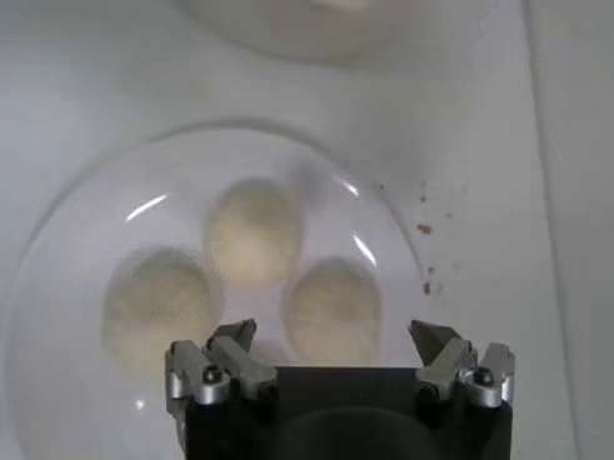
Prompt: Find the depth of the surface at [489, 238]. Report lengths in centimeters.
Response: Approximately 37.1 centimeters.

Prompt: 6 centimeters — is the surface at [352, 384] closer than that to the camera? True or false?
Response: False

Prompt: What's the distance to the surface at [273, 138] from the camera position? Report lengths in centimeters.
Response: 33.3 centimeters, roughly.

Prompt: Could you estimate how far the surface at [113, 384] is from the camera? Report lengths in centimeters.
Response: Roughly 29.8 centimeters from the viewpoint.

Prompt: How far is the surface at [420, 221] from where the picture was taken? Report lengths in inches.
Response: The depth is 14.1 inches.

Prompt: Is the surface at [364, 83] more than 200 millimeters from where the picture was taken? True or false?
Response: True

